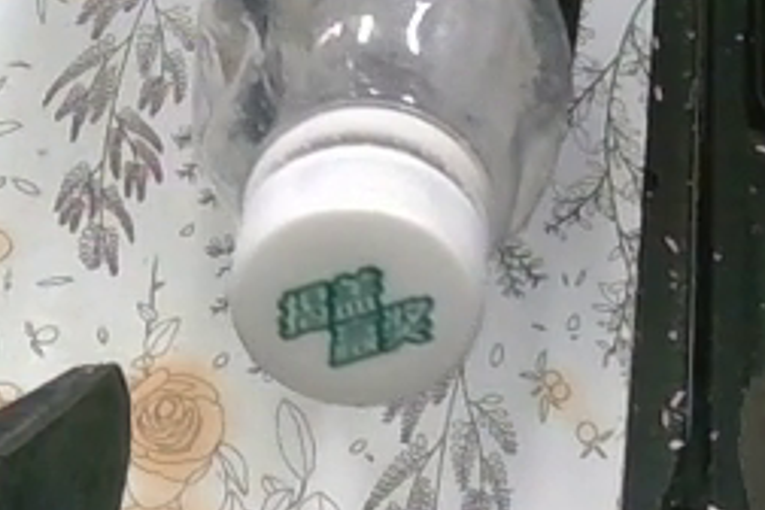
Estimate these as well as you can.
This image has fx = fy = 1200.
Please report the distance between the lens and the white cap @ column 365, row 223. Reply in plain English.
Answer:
Approximately 12.7 cm.
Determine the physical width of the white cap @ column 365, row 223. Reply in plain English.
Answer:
I'd say 2.7 cm.
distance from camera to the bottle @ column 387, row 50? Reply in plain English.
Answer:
It's about 15.6 cm away.
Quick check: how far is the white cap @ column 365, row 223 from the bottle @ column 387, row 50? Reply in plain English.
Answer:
It comes to 3.7 cm.
